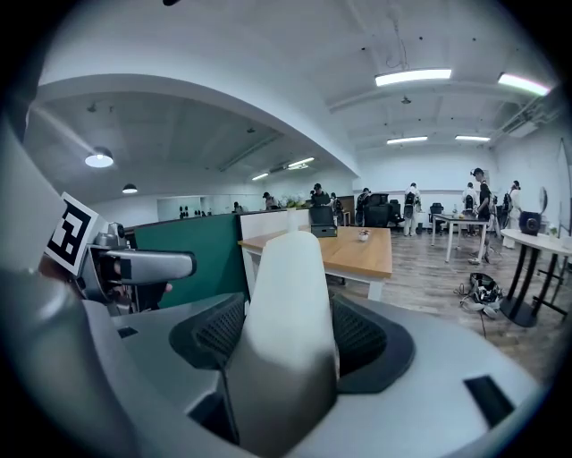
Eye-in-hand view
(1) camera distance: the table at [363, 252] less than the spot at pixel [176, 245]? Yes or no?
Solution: Yes
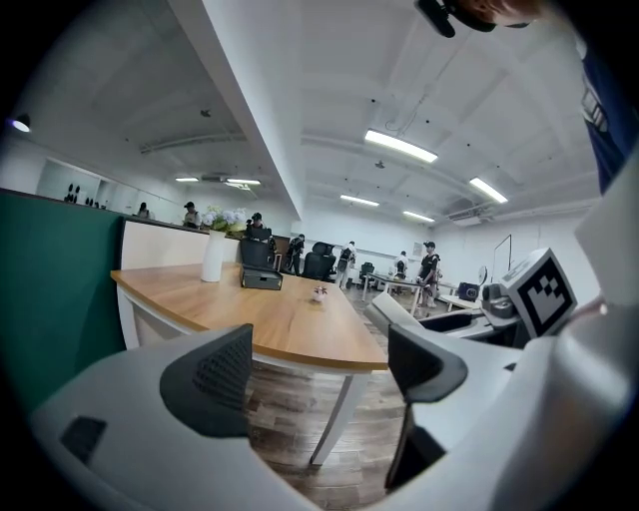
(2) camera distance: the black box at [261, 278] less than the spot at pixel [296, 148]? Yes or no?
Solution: Yes
